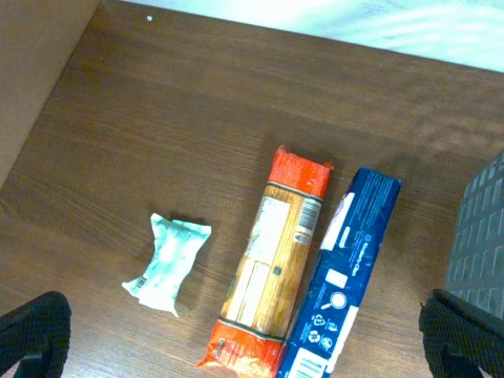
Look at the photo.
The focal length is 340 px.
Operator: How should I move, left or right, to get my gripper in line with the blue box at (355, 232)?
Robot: Should be right.
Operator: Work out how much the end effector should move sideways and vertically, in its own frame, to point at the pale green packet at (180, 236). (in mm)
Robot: Move 104 mm to the left and 182 mm down.
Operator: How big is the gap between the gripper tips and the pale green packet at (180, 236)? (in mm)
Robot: 370 mm from the fingertips.
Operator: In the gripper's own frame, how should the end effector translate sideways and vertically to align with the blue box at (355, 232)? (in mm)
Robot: The in-plane displacement from the gripper axis to the blue box at (355, 232) amounts to 110 mm to the right and 144 mm down.
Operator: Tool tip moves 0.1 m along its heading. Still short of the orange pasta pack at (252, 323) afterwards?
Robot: yep
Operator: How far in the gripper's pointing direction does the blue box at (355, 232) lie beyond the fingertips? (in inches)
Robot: Looks like 10.2 in.
